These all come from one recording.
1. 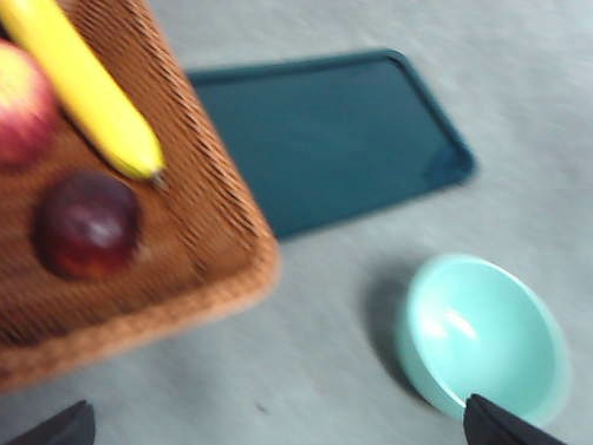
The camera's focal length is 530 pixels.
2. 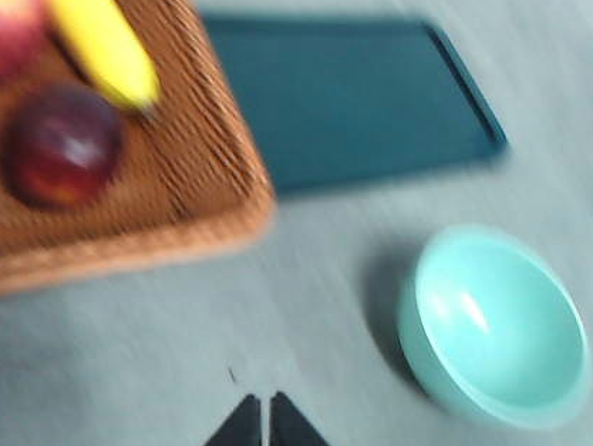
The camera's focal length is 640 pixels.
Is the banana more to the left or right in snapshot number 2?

left

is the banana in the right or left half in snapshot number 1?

left

